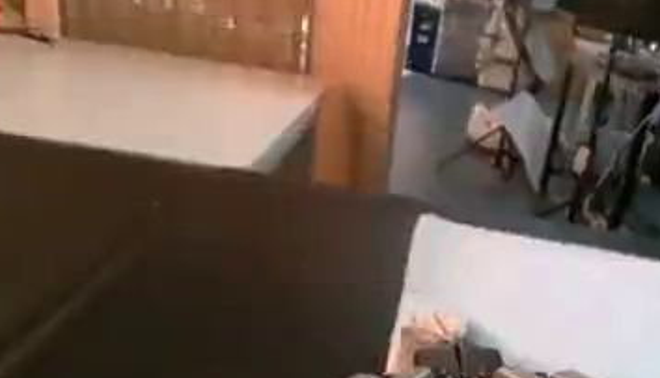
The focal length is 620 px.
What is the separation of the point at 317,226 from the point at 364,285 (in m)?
0.10

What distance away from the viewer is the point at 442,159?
12.368ft

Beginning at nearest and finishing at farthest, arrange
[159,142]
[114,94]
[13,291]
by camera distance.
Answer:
[13,291] → [159,142] → [114,94]

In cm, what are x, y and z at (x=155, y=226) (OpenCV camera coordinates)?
(-13.3, 3.0, 50.7)

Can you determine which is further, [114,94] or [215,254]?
[114,94]

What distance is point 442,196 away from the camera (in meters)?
3.10

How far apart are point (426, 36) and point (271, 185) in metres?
6.70

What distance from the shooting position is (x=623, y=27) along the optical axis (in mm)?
2120

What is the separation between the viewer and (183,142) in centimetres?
72.6

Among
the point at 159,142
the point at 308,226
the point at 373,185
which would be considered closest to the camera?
the point at 308,226

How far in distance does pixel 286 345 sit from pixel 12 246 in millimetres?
216

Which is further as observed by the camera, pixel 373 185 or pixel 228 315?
pixel 373 185

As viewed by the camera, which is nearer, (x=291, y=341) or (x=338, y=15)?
(x=291, y=341)

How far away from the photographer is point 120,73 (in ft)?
3.38

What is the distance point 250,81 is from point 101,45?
0.33 m

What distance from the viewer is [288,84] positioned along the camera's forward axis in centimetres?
110.7

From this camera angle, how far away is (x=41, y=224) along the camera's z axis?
49.4cm

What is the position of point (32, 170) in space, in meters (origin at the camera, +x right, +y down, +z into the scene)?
(-0.261, -0.016, 0.597)

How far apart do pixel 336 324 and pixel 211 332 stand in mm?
76

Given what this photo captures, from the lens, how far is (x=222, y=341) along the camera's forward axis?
0.37 m

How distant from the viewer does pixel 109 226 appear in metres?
0.50

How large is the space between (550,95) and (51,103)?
361.5 cm

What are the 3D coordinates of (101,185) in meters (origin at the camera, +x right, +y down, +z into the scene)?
(-0.197, -0.003, 0.579)
